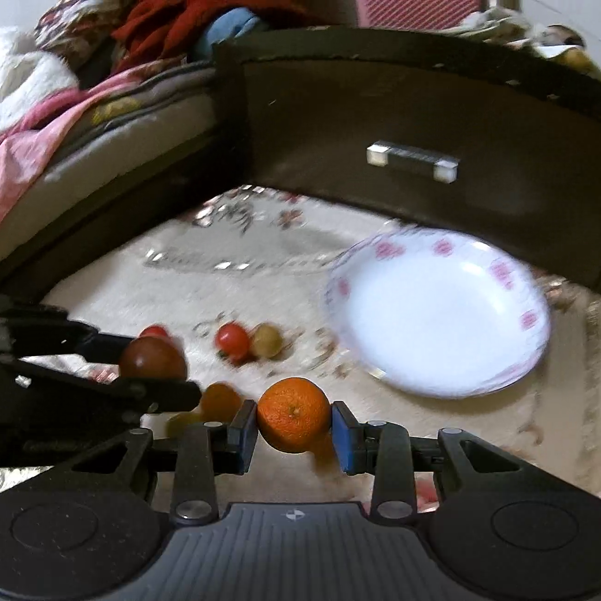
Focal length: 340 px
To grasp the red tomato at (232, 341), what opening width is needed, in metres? Close to 0.029m.
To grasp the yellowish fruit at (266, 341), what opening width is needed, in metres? Close to 0.026m.
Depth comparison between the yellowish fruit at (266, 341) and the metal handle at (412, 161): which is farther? The metal handle is deeper.
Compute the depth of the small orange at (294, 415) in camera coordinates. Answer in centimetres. The camera is 13.0cm from the small orange at (294, 415).
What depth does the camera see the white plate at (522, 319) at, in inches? Approximately 9.1in.
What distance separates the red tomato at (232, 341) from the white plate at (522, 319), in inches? About 9.0in.
